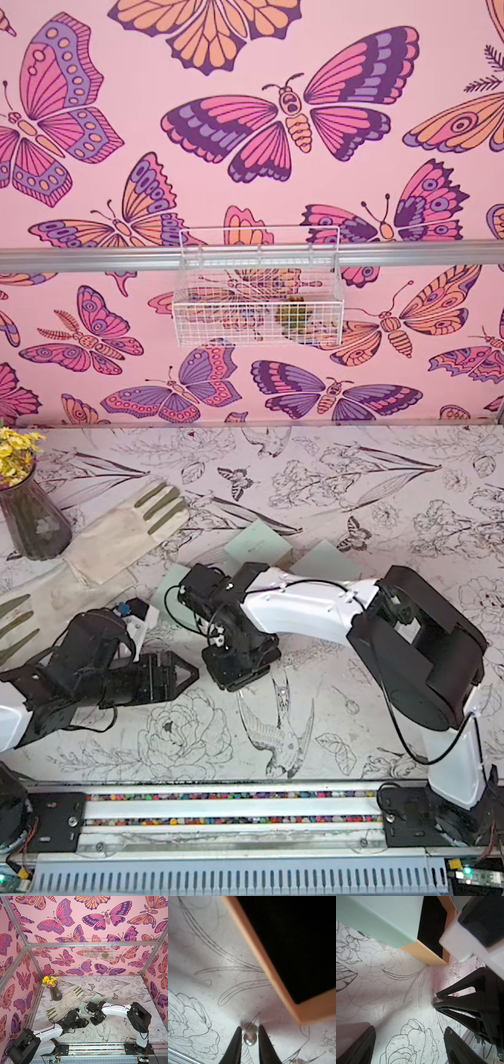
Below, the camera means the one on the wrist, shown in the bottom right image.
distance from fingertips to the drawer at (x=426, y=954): 83 millimeters
